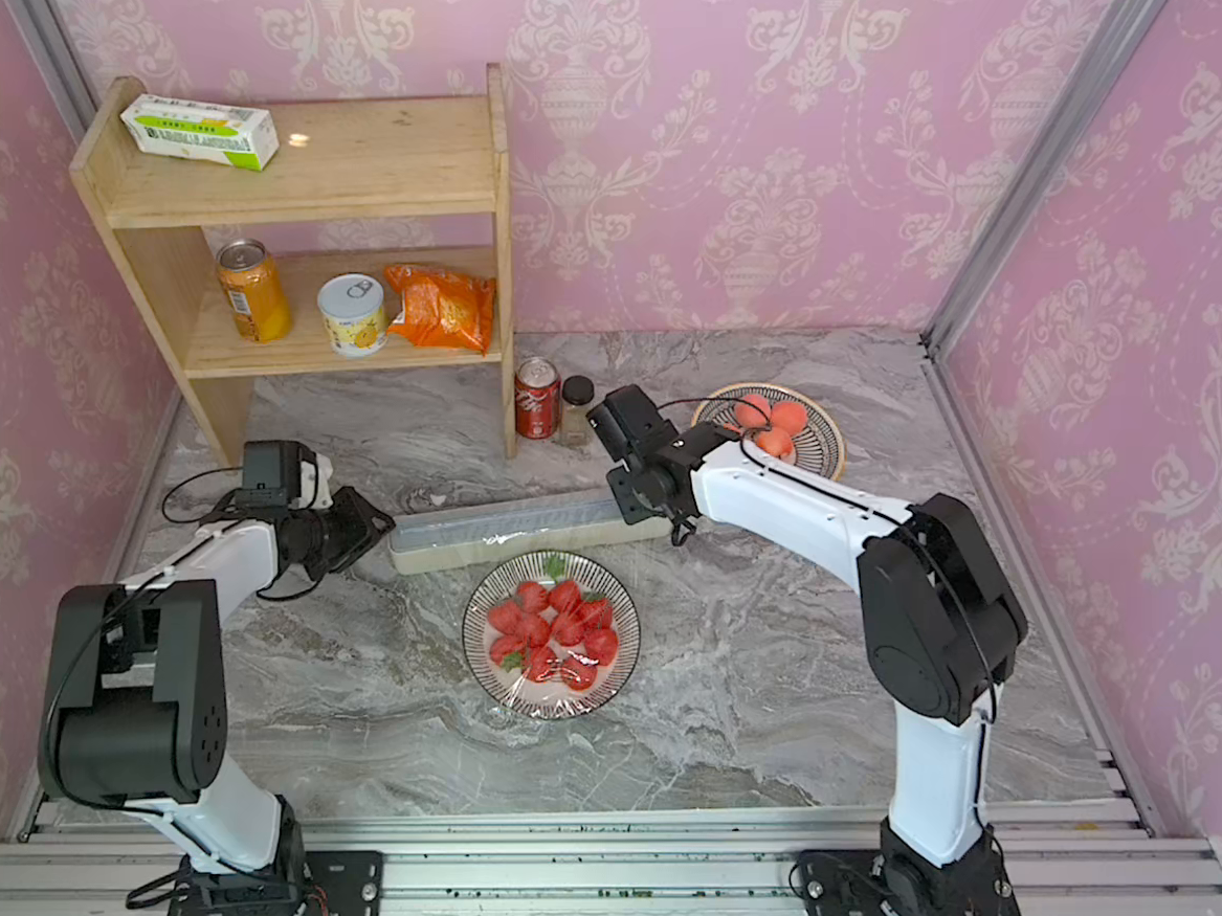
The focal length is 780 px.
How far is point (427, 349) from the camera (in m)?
0.918
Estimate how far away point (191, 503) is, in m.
1.040
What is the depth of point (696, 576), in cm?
97.2
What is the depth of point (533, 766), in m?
0.831
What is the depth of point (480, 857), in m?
0.789
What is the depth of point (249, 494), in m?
0.763
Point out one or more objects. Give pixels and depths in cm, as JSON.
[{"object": "white yellow cup container", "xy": [355, 311], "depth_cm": 88.0}, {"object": "aluminium base rail", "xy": [720, 898], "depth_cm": 76.6}, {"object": "orange snack bag", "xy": [438, 310], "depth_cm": 89.8}, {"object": "orange drink can", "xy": [256, 286], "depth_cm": 85.5}, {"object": "wooden two-tier shelf", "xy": [155, 209], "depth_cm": 74.5}]
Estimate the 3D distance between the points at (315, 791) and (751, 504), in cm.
55.1
